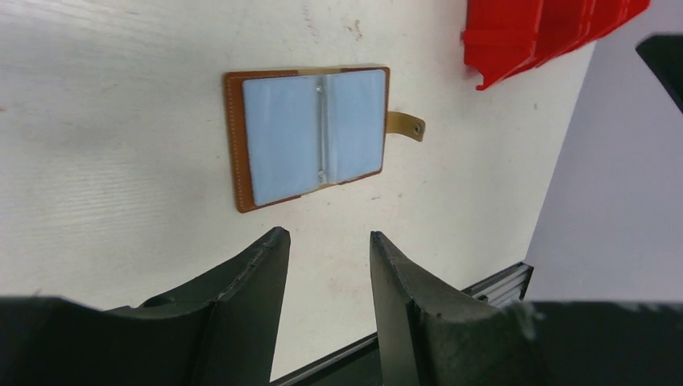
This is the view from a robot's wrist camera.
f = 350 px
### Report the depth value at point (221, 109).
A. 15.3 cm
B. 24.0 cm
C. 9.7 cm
B

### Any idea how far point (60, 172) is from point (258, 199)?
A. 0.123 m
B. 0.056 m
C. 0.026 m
A

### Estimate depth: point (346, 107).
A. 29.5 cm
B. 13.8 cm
A

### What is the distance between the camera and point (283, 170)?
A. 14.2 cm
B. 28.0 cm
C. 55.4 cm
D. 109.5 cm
B

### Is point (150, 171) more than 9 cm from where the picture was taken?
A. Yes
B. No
A

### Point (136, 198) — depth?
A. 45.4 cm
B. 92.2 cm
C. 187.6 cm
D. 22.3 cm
D

